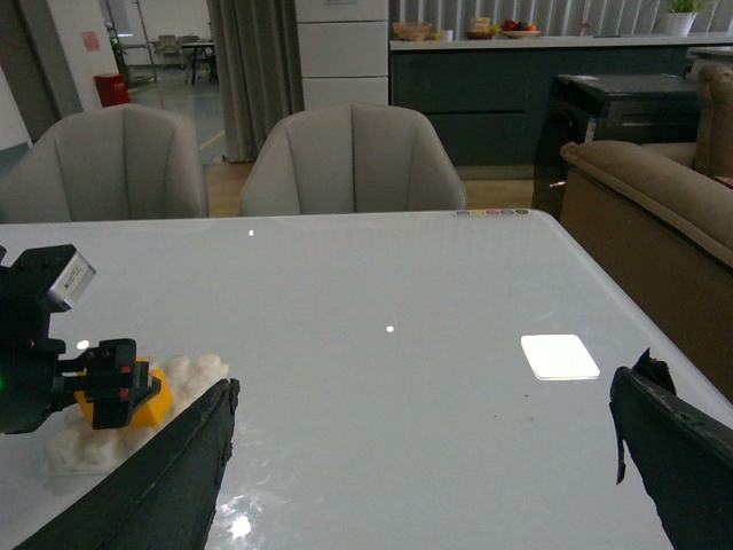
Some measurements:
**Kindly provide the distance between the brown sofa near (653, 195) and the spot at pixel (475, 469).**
Around 104.9 centimeters

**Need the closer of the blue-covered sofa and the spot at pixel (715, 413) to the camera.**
I can't see the blue-covered sofa here.

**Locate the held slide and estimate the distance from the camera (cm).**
I can't see the held slide here.

